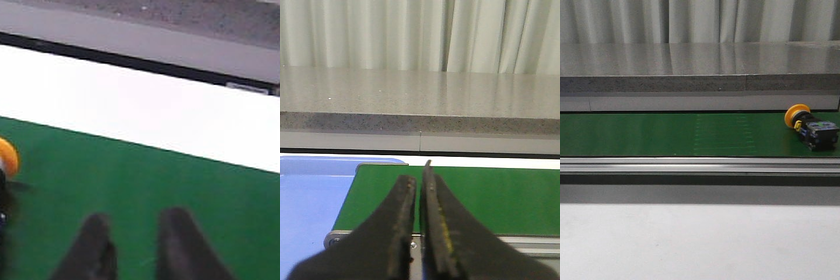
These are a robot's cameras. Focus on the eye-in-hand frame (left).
Looking through the camera, the point at column 197, row 84 is about 0.586 m away.
The camera's distance to the point at column 226, row 195 comes out to 0.381 m.
From the point at column 172, row 97 to the point at column 226, row 195 it is 0.198 m.
The camera's distance to the point at column 172, row 97 comes out to 0.566 m.
How much farther the point at column 175, row 118 is than the point at column 262, row 255 from the camera: 0.194 m.
Between the point at column 225, row 68 and the point at column 138, row 231, the one more in the foreground is the point at column 138, row 231.
